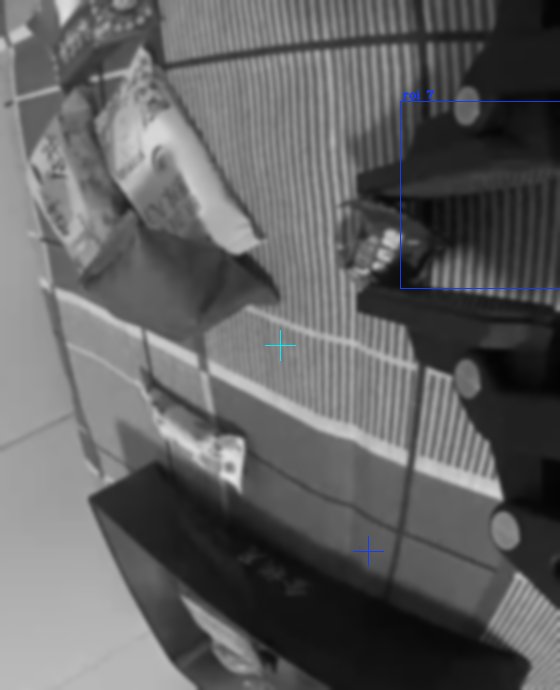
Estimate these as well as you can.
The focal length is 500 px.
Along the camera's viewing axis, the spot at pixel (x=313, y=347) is 17.6 cm out.
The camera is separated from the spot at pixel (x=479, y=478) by 15.1 cm.
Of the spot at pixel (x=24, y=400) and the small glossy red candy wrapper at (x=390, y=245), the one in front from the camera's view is the small glossy red candy wrapper at (x=390, y=245).
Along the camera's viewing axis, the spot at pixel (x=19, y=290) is 36.7 cm out.
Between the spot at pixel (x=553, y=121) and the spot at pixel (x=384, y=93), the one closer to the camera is the spot at pixel (x=553, y=121).
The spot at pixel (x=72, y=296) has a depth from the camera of 30.6 cm.
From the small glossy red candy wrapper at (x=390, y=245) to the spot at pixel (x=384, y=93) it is 4.0 cm.
